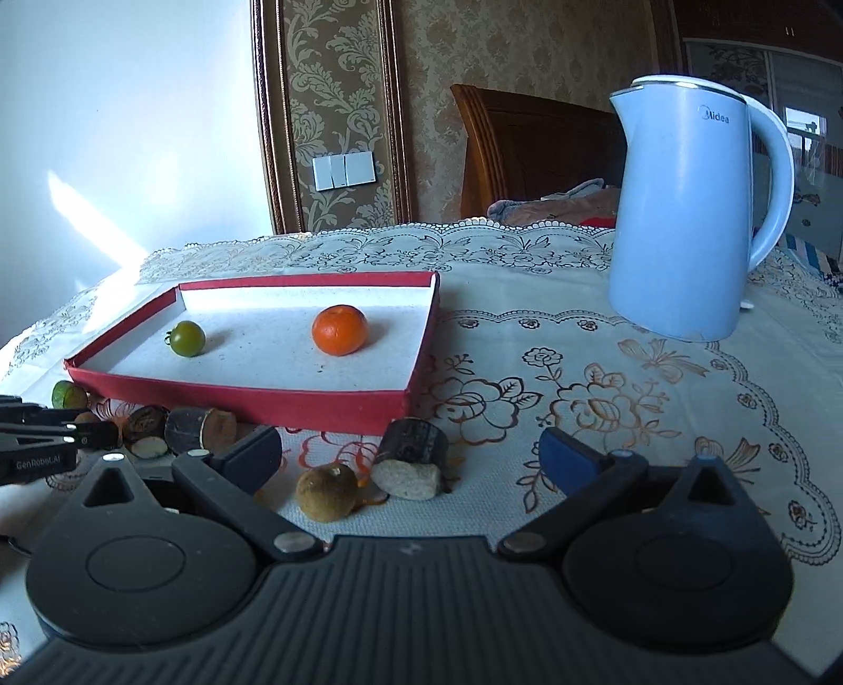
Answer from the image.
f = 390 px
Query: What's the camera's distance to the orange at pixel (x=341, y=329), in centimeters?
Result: Depth: 29.5cm.
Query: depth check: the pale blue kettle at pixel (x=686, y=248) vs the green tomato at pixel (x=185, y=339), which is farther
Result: I'd go with the green tomato.
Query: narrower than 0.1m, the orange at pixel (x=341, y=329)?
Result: Yep
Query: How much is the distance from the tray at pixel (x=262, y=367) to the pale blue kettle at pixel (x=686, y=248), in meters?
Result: Around 0.370m.
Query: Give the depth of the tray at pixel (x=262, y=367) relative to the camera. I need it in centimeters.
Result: Around 30.3cm.
